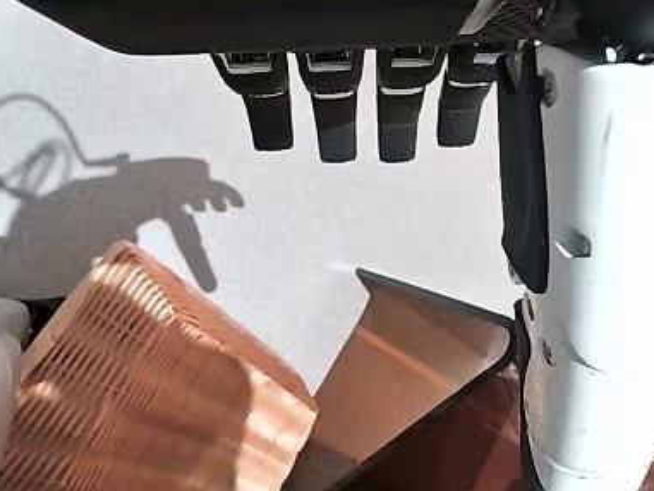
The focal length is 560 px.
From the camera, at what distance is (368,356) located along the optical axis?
2.470 ft

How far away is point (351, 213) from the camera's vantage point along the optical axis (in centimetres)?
77.1

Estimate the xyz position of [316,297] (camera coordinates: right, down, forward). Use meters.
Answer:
(-0.013, 0.067, 0.740)

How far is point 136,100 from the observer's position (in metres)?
0.678

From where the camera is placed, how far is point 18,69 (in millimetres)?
634

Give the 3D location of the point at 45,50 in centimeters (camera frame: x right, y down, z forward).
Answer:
(-32.0, -22.3, 64.5)

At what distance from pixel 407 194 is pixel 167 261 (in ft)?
1.127

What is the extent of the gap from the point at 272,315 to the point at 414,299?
0.185 metres

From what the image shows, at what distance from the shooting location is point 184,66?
27.67 inches

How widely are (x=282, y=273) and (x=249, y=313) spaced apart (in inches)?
2.50

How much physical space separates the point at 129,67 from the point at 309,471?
0.537 meters

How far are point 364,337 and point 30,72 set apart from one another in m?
0.510

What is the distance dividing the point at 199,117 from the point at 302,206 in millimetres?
173

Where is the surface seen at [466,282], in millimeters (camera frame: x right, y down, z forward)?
(208, 54, 829)

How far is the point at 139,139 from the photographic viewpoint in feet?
2.220

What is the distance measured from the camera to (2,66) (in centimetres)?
62.8

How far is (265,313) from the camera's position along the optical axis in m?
0.714

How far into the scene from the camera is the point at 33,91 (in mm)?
637
